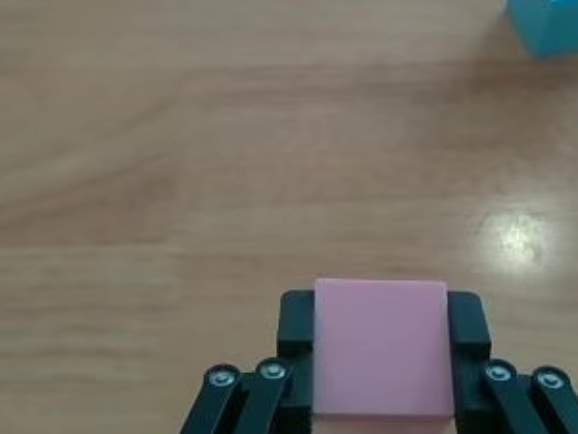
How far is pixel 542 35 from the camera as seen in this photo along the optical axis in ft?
0.896

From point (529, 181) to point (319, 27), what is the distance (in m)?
0.104

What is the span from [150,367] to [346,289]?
80 mm

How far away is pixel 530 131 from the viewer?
0.866ft

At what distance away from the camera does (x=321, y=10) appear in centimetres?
30.1

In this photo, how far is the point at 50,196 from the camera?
25.9 cm

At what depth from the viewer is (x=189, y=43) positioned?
295 mm

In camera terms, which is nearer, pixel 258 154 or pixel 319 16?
pixel 258 154

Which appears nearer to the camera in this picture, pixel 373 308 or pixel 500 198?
pixel 373 308

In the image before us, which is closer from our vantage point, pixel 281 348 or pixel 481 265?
pixel 281 348

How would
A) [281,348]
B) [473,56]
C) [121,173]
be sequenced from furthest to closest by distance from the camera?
[473,56]
[121,173]
[281,348]

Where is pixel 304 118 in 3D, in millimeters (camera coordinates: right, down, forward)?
(6, -36, 272)

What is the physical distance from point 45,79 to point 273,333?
0.137 meters

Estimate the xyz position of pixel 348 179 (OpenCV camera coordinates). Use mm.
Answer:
(20, -13, 257)

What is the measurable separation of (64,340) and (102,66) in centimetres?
11.1

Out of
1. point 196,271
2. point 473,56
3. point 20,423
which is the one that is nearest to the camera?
point 20,423

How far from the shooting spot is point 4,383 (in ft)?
0.741

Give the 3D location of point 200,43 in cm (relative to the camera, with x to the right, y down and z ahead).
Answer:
(-3.5, -6.9, 29.5)

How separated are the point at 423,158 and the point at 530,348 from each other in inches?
2.90

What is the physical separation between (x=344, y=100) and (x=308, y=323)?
0.130 meters

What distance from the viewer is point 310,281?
9.37 inches

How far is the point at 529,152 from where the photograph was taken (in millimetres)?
259

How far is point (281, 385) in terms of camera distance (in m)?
0.145
